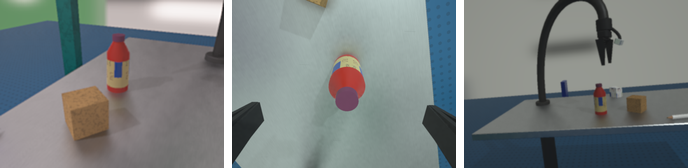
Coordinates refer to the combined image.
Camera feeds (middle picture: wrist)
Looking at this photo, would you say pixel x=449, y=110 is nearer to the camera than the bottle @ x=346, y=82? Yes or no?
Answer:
no
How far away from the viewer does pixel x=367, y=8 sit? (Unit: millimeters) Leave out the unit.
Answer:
272
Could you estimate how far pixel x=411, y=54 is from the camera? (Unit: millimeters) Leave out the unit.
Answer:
306
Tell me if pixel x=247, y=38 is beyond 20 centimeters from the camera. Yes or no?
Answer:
yes
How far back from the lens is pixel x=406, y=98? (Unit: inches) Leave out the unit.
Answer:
13.7
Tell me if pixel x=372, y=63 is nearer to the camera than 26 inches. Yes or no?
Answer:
yes
